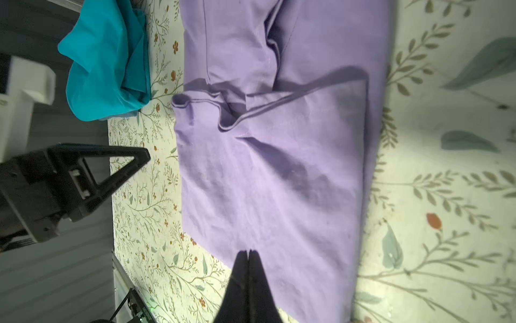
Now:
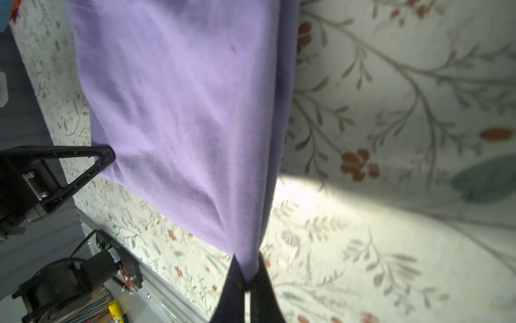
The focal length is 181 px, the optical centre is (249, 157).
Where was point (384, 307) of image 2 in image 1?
out of view
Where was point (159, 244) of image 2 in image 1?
out of view
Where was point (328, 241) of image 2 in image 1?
out of view
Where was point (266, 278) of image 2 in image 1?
on the gripper
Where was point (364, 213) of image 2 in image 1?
out of view
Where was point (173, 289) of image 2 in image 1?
out of view
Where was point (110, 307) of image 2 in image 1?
out of view
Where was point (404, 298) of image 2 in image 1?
out of view
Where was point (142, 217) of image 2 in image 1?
[187, 318]
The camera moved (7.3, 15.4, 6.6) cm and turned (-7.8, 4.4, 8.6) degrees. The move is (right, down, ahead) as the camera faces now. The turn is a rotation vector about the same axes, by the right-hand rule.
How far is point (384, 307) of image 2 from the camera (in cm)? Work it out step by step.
In image 1: out of view, so can't triangulate
Depth ≈ 11.5 cm
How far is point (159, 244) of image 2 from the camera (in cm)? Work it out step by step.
In image 1: out of view, so can't triangulate
Depth ≈ 28.8 cm
